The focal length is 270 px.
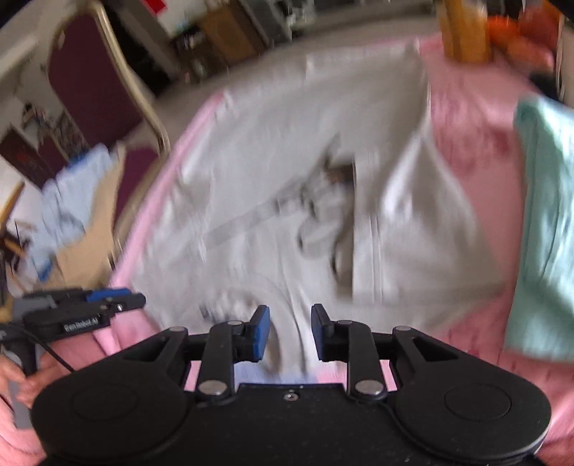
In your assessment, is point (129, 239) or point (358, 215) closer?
point (358, 215)

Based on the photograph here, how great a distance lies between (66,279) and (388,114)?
2.084 feet

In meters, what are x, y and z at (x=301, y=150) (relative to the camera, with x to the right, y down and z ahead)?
(0.013, -0.153, 0.394)

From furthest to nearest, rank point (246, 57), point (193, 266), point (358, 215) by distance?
point (246, 57) > point (193, 266) > point (358, 215)

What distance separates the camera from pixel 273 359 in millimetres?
223

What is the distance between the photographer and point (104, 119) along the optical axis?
510mm

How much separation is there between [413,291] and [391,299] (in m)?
0.021

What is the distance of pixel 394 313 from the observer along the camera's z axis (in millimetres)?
210

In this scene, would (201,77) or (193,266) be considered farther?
(201,77)

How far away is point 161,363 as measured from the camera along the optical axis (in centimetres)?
6.3

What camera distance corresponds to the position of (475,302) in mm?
182

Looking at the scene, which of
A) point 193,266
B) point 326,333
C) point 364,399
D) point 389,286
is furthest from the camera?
point 193,266

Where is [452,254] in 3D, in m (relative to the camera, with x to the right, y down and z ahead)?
(0.147, 0.005, 0.215)

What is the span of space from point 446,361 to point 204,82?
8.477 feet

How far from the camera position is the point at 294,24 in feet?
5.214

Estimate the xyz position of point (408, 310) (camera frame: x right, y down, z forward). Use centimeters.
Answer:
(9.7, 5.1, 20.6)

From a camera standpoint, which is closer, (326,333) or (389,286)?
(326,333)

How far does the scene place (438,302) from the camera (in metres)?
0.197

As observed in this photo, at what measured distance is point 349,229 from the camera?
27.5 centimetres

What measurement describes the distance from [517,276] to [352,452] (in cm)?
22.5

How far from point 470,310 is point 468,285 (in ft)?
0.078

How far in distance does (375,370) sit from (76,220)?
1.983ft

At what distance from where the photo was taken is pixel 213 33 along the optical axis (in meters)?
1.584
